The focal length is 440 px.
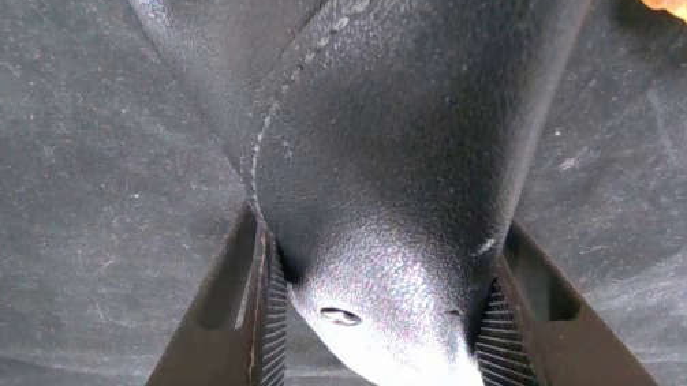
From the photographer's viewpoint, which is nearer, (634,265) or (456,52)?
(456,52)

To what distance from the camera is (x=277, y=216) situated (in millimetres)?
87

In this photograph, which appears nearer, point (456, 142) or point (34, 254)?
point (456, 142)

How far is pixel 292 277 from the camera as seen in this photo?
0.101 m

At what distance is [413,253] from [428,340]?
1.24 inches

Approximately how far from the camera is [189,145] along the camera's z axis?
0.343 feet

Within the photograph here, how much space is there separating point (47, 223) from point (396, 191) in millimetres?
97

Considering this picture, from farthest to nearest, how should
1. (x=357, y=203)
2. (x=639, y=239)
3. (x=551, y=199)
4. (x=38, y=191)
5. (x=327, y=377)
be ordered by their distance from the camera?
(x=327, y=377) → (x=639, y=239) → (x=551, y=199) → (x=38, y=191) → (x=357, y=203)

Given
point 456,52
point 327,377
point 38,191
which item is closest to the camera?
point 456,52

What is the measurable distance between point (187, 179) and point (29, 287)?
6.7cm

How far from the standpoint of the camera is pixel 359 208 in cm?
7.5

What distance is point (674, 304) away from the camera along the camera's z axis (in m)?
0.205

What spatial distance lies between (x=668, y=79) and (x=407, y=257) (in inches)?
3.36

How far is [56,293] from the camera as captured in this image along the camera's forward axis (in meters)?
0.134

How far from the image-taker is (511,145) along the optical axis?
6.5cm

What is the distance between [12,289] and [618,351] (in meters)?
0.156

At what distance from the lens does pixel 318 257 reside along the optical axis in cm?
8.9

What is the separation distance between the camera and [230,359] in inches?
2.77

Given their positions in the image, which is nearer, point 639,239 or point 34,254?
point 34,254

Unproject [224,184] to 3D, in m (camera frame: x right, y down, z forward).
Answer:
(-0.031, -0.002, 0.114)

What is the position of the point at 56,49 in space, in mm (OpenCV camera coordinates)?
(-56, -28, 85)

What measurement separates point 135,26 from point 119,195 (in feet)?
0.151

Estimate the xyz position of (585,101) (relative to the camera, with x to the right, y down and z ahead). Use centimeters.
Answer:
(6.1, -2.3, 11.3)
